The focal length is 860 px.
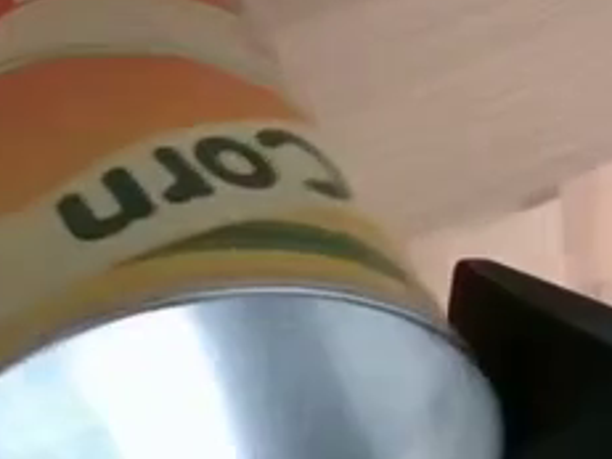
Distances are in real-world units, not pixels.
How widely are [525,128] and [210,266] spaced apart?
14.9cm

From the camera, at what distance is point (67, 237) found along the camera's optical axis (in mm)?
83

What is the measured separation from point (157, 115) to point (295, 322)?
3.1cm

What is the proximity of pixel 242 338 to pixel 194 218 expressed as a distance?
1.2 cm

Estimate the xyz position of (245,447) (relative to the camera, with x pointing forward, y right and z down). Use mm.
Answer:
(91, -7, 22)

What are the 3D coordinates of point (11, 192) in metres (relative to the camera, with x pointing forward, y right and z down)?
(0.092, -0.033, -0.004)

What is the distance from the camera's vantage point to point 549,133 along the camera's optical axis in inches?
8.61

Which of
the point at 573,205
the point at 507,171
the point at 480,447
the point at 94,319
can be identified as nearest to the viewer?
the point at 94,319

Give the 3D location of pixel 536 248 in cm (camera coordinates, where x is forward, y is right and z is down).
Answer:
(31.6, 7.4, 0.5)

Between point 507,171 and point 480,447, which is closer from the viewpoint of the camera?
point 480,447

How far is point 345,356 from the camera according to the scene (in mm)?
88

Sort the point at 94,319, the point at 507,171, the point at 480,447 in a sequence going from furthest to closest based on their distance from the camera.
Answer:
1. the point at 507,171
2. the point at 480,447
3. the point at 94,319

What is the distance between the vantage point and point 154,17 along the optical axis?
12.0 cm

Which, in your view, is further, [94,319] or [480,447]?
[480,447]

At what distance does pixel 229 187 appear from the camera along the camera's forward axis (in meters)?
0.091

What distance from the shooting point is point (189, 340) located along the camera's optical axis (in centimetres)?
8.0

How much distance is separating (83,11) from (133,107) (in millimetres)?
28

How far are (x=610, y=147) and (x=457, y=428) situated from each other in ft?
0.481

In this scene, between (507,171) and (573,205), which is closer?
(507,171)

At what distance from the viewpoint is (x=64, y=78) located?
0.106 m

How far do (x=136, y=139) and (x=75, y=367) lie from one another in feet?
0.094

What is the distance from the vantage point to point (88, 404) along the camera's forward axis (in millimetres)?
81

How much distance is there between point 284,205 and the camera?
0.300ft
